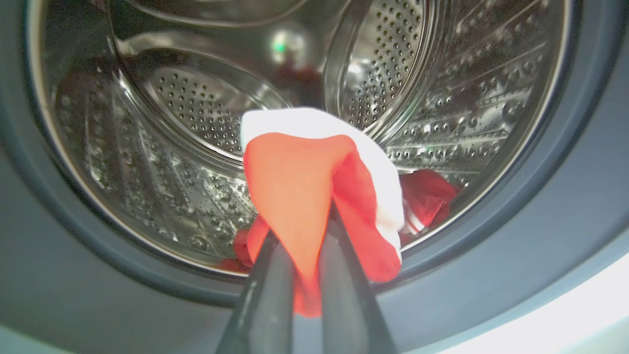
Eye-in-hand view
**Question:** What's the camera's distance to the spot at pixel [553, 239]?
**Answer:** It's roughly 6.7 inches from the lens.

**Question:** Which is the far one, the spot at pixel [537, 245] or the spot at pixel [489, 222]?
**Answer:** That's the spot at pixel [489, 222].

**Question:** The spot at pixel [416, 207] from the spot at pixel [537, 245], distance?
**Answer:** Around 4.9 inches, point to point.

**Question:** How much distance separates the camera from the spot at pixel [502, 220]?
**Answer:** That's 8.3 inches.

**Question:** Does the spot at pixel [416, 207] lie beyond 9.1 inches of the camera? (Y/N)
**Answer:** Y.

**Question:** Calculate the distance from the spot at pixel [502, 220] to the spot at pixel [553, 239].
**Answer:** Around 1.7 inches.

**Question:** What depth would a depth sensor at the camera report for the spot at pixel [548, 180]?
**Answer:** It's 7.3 inches away.

